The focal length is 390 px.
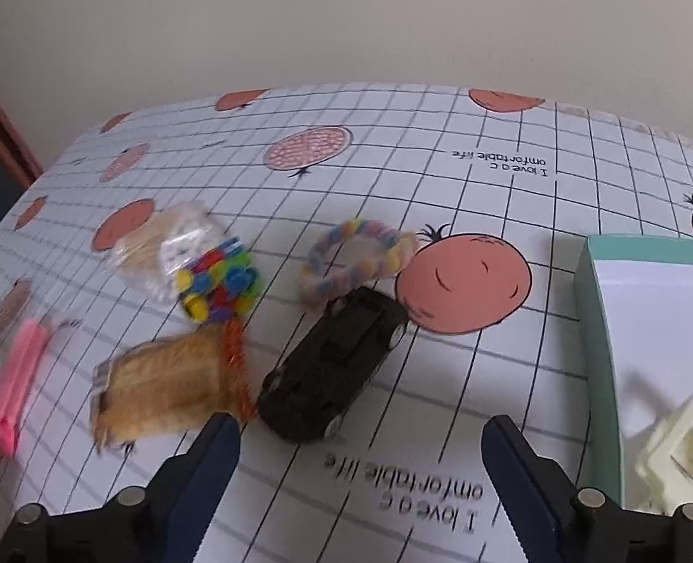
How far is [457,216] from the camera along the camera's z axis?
22.2cm

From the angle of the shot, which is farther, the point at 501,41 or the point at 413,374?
the point at 501,41

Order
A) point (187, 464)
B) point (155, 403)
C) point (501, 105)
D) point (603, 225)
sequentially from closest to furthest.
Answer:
point (187, 464), point (155, 403), point (603, 225), point (501, 105)

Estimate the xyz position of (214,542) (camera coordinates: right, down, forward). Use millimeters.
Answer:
(-60, 113, 137)

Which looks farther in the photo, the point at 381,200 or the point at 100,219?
the point at 100,219

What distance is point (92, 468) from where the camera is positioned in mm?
170

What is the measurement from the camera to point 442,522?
0.126 m

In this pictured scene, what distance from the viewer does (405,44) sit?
0.343 metres

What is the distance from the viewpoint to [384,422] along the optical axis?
0.158 metres

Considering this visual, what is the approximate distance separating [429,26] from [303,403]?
36.0 cm

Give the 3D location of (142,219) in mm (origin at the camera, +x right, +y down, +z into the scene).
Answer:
(-178, -57, 306)

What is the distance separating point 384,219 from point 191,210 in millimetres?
124

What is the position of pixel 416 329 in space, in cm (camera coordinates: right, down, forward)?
(3.3, 2.3, 18.3)

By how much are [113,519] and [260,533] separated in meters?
0.098

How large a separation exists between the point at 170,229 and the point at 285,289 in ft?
0.278

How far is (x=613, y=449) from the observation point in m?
0.104

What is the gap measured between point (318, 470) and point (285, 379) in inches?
1.63

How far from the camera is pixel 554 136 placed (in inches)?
10.03

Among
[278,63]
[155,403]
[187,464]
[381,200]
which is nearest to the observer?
[187,464]

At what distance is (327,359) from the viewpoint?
0.156 m

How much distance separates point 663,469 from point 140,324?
284 millimetres

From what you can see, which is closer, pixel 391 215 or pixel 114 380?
pixel 114 380

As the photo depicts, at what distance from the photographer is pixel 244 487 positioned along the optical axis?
0.151 meters
